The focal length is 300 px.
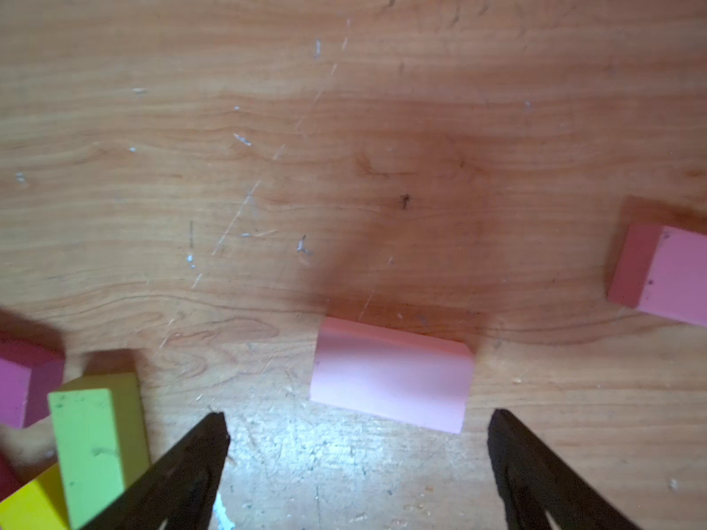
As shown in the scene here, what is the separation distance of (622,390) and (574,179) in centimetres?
8.4

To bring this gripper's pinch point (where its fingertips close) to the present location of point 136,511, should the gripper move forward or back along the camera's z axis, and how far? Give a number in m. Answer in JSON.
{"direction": "back", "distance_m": 0.034}

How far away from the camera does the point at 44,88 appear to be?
0.140 m

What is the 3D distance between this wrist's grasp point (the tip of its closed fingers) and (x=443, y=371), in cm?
3.6

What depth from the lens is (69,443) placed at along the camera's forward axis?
136 mm

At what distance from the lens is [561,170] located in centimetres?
11.5

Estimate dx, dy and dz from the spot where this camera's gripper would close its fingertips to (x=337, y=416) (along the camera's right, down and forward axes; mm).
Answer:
(-10, 15, 40)

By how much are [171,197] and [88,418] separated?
3.83 inches

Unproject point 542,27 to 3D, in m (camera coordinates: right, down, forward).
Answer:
(0.073, -0.086, 0.111)

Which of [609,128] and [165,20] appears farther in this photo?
[165,20]

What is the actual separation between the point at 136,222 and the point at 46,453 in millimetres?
123

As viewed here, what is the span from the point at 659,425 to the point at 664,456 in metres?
0.013

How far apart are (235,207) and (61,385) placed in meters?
0.111

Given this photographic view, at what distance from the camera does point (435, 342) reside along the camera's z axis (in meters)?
0.121

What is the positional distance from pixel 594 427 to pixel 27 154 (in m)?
0.281

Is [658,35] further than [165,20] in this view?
No

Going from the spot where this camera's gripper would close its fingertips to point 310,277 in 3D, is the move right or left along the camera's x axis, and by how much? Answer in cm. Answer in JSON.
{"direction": "left", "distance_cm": 2.2}

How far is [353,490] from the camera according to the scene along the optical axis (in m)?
0.138

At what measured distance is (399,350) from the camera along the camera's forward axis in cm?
11.3

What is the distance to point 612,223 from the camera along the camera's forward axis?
0.377 ft

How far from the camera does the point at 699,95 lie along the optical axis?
0.348 feet

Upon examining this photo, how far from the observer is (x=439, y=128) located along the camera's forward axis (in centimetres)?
12.0

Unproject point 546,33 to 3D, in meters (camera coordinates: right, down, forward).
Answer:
(0.075, -0.083, 0.111)

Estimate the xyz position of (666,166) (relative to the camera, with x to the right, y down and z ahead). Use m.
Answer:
(0.120, -0.035, 0.110)
